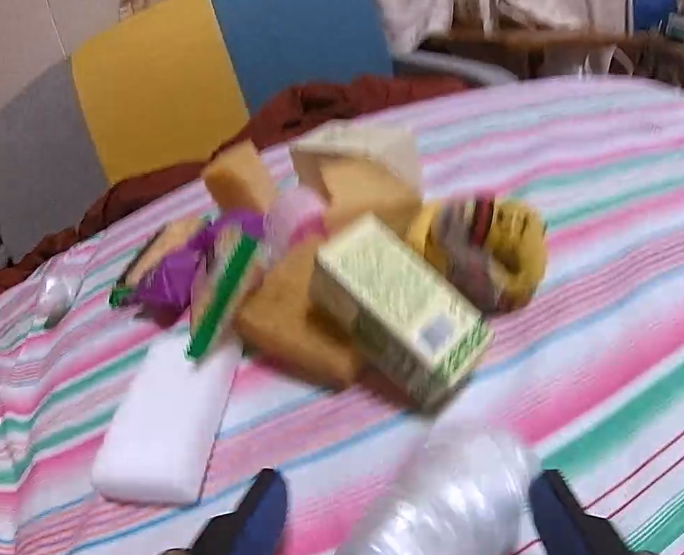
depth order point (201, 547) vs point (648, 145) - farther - Point (648, 145)
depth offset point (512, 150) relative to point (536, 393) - 21.7 centimeters
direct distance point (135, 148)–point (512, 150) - 88.3 centimeters
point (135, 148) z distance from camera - 92.3 centimeters
